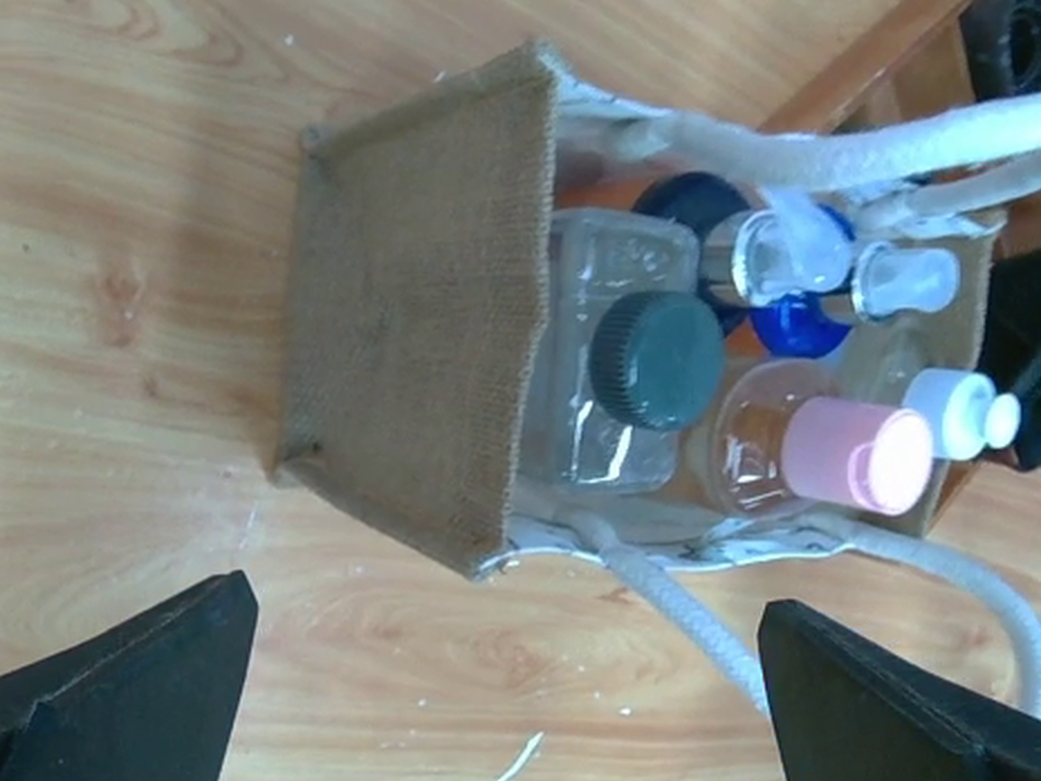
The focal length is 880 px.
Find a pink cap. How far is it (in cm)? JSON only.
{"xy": [849, 452], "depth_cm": 24.1}
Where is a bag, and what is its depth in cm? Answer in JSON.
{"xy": [427, 198], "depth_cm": 26.5}
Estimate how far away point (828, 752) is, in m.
0.114
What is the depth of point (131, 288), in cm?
31.1
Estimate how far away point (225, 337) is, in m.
0.333
